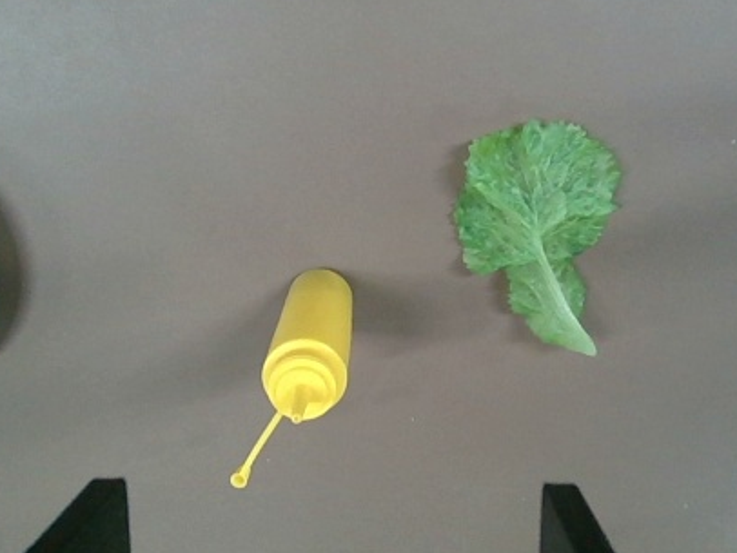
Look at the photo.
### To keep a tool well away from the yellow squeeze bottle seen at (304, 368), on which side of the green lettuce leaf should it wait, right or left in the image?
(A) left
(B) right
(B)

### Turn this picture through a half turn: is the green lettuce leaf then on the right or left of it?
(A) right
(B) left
(B)

